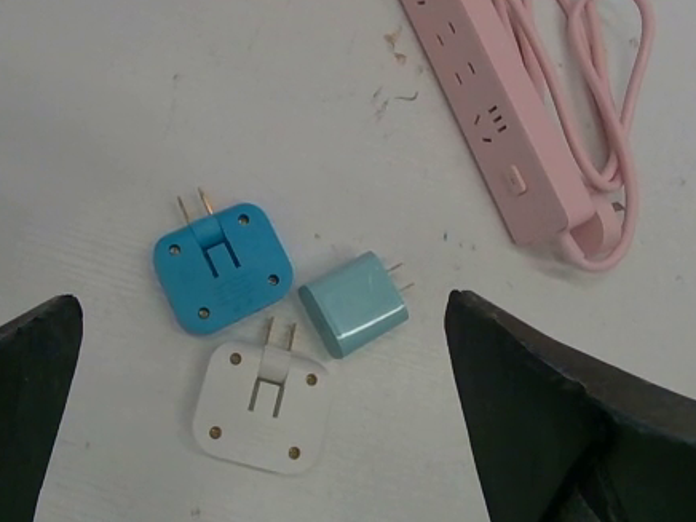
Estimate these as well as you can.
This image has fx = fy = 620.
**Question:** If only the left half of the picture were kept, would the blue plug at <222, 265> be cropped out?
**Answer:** No.

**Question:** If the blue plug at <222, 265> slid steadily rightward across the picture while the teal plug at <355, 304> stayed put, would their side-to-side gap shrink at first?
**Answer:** Yes.

